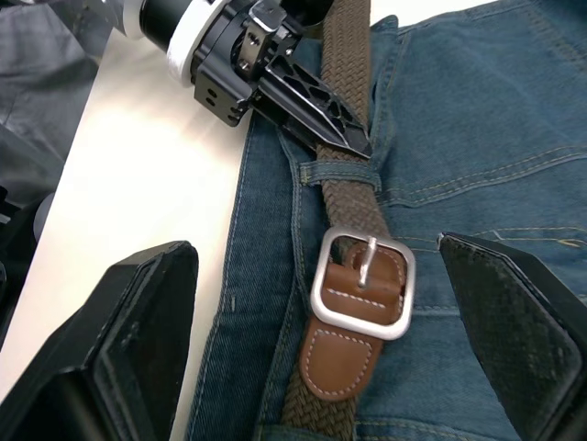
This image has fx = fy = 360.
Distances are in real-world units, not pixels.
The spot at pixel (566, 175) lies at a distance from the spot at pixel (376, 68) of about 14.1 cm.
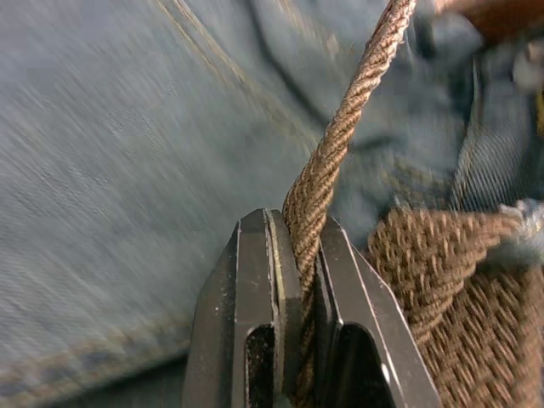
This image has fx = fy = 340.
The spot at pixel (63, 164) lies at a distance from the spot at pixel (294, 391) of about 10.4 cm.
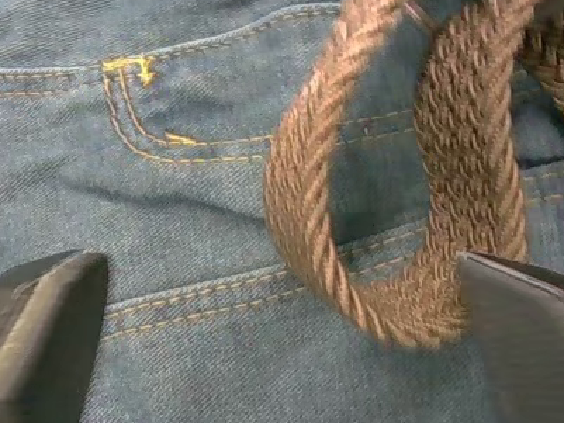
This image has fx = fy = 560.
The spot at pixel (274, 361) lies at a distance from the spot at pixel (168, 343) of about 3.0 cm.
